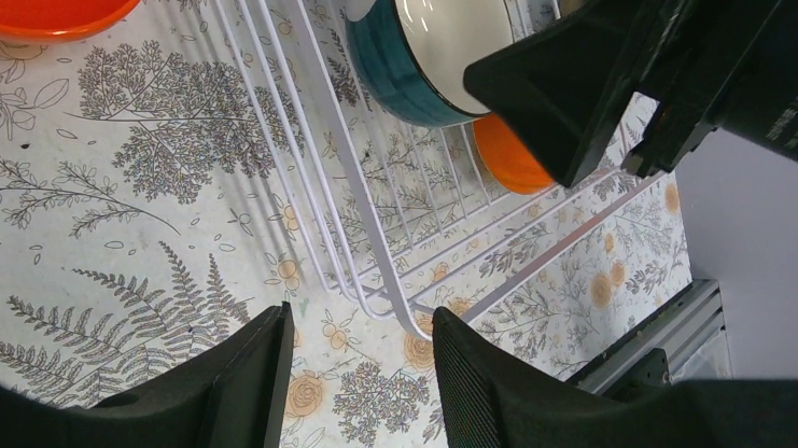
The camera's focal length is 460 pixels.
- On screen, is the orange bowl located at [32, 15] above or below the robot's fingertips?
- Above
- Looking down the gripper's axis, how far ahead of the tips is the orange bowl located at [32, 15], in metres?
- 0.116 metres
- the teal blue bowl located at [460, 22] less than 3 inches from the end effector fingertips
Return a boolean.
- False
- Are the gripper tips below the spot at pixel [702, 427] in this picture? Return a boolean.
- False
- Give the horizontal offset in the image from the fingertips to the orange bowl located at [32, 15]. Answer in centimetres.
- Left by 13.6 centimetres
